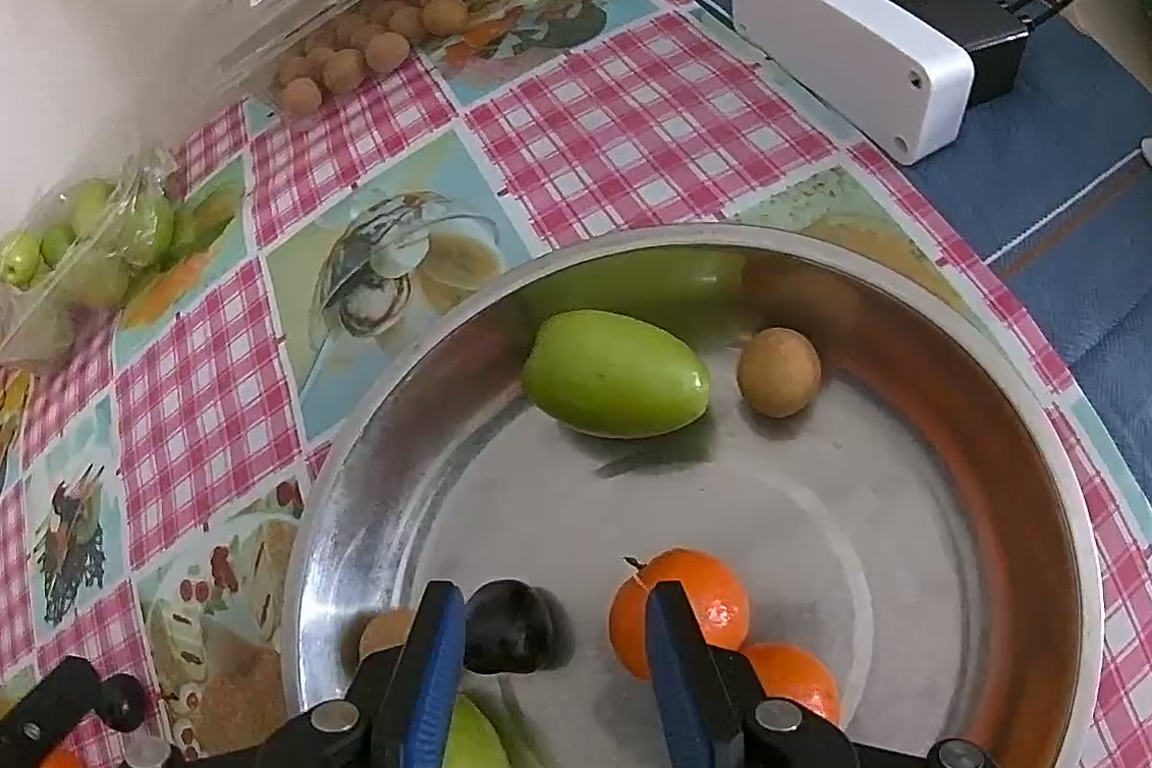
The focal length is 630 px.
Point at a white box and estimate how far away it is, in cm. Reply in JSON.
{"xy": [848, 46], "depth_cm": 17.8}
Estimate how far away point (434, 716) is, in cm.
8.6
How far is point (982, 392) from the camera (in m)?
0.137
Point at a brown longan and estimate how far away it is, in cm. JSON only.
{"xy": [777, 372], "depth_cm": 16.5}
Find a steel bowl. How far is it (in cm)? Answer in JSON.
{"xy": [1011, 514], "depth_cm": 13.4}
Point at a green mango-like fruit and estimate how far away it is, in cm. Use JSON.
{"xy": [616, 374], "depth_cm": 17.0}
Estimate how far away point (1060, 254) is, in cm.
16.4
